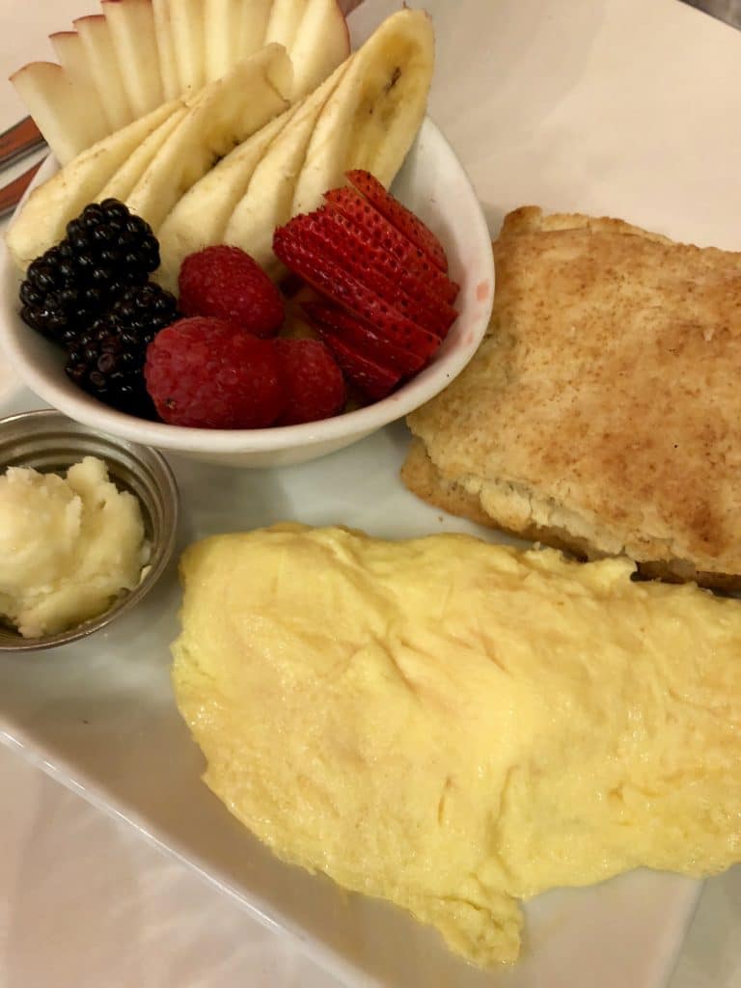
(1) 4 centimetres: is the raspberry @ (213, 375) wider than that? Answer in JSON.
Solution: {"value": false}
(2) How far does the sliced strawberry @ (350, 290) extend at its longest (centimeters)? Answer in JSON.
Solution: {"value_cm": 4.1}
(3) Tell me how long the blackberry @ (87, 270) is, end to end. (Unit: centimeters) Answer in JSON.
Solution: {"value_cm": 3.0}
(4) The strawberry slice @ (370, 272) — real length (centimeters)? Answer in JSON.
Solution: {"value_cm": 3.8}
(5) From the sliced banana @ (278, 178), how far is the strawberry slice @ (370, 272) (centimeters)? Answer in JSON.
Solution: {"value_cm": 3.1}
